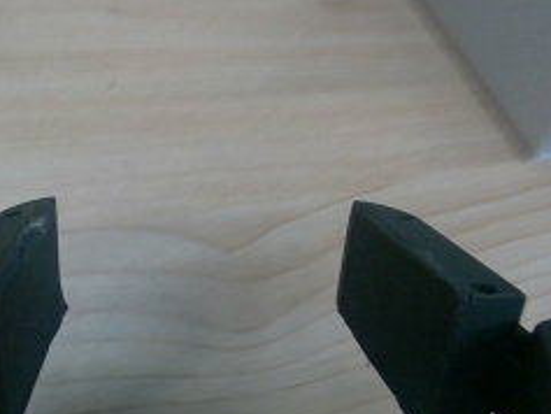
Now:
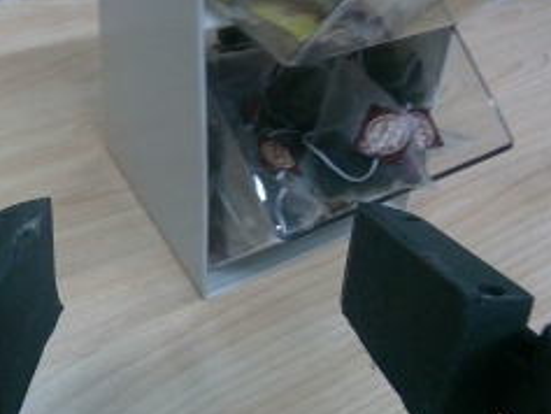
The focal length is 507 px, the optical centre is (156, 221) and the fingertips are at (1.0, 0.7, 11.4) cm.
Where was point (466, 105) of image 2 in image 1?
out of view
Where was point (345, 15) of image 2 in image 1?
out of view
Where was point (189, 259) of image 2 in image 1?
[513, 103]
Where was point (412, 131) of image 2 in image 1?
out of view
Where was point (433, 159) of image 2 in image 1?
out of view
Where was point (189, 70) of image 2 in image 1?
out of view
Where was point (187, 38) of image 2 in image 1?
out of view
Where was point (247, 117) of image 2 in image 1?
out of view
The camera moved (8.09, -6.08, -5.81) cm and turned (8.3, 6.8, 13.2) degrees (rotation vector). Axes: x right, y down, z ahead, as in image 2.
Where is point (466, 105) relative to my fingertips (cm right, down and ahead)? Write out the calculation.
Match in image 1: out of view, so can't triangulate
Estimated depth ≈ 22.5 cm
Right of the camera ≈ 13.9 cm
Down from the camera ≈ -5.2 cm
From the fingertips = (right, down, depth) − fingertips = (13.9, -5.2, 22.5) − (1.0, 0.7, 11.4) = (12.9, -5.9, 11.1) cm
Between the fingers? no
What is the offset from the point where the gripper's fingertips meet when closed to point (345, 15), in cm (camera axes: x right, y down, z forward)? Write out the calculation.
Match in image 1: out of view, so can't triangulate
Estimated depth ≈ 15.2 cm
Right of the camera = (x − centre x) × depth / focal length = (345 − 156) × 15.2 / 507 = 5.7 cm
Down from the camera = (y − centre y) × depth / focal length = (15 − 221) × 15.2 / 507 = -6.2 cm
From the fingertips = (right, down, depth) − fingertips = (5.7, -6.2, 15.2) − (1.0, 0.7, 11.4) = (4.7, -6.9, 3.8) cm
Between the fingers? no
